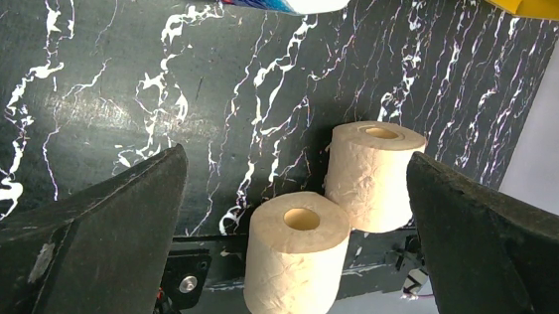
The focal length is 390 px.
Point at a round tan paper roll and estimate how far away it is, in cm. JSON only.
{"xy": [300, 232], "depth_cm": 41.3}
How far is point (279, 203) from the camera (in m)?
0.454
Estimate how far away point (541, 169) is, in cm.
90.1
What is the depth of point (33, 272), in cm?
6.5
